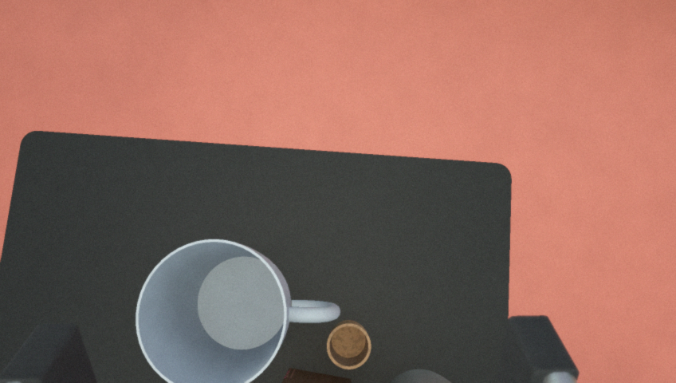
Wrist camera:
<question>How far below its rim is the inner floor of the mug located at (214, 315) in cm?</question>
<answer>10</answer>
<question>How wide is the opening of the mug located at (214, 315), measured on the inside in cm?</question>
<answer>9</answer>
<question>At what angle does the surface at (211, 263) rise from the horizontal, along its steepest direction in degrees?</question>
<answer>82</answer>
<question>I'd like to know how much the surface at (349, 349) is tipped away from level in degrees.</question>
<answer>0</answer>
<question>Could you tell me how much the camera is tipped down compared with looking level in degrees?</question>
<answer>82</answer>
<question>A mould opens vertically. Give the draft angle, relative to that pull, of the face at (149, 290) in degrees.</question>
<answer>2</answer>
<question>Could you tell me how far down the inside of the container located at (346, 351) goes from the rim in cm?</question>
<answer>3</answer>
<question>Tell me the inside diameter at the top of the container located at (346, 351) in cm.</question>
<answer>3</answer>
